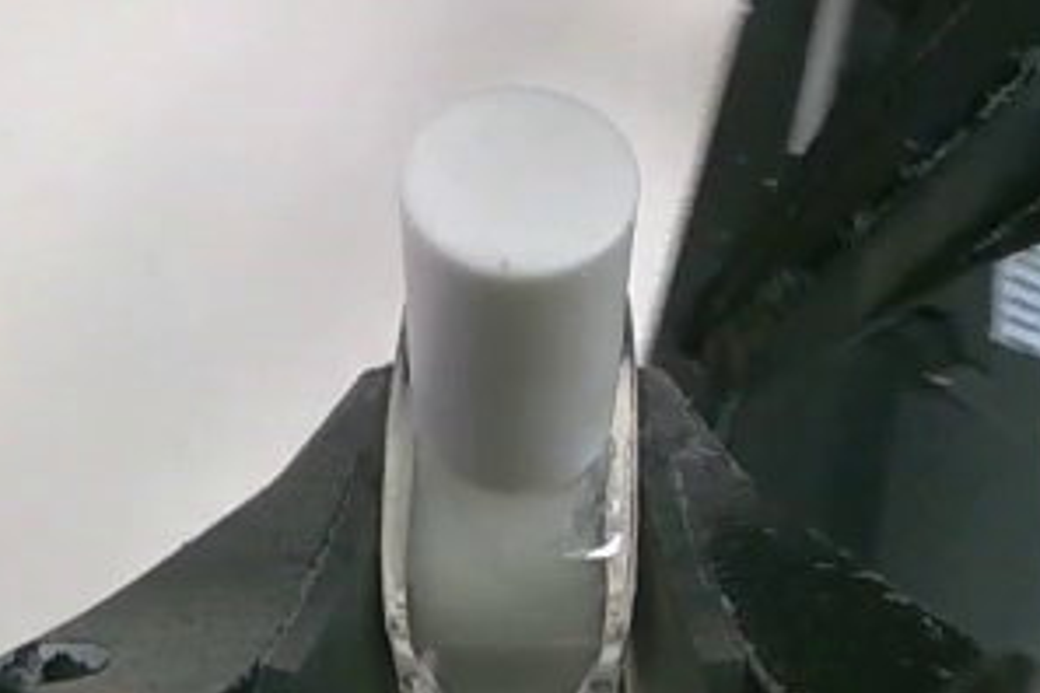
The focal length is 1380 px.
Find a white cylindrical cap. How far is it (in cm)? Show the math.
Location: (520, 187)
Opposite edges: (409, 278), (625, 301)
Span in the image = √((625 − 409)² + (301 − 278)²) = 217 px
Real span ≈ 1.5 cm
Depth = focal length × real span / span in the image = 1380 × 1.5 / 217 = 9.5 cm
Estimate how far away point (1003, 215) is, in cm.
11.4
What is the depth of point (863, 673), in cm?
7.4
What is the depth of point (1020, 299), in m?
0.58
